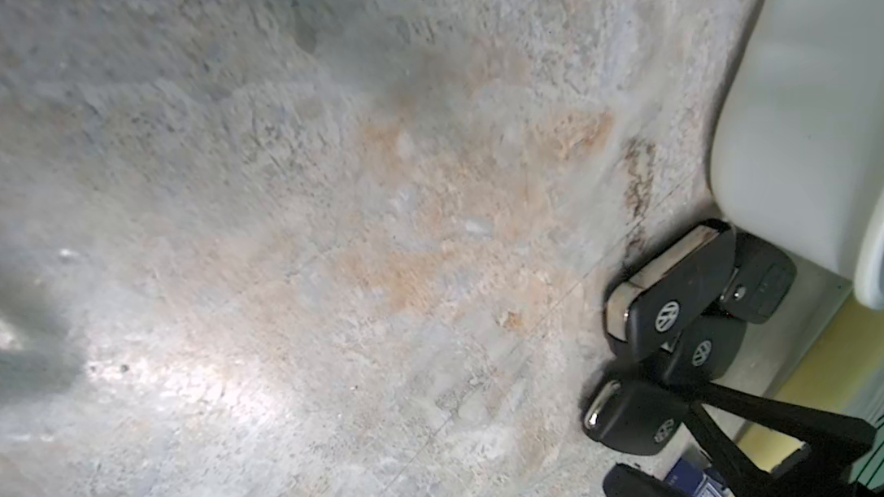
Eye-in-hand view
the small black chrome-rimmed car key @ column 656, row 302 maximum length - 6 centimeters
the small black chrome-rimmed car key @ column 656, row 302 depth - 20 centimeters
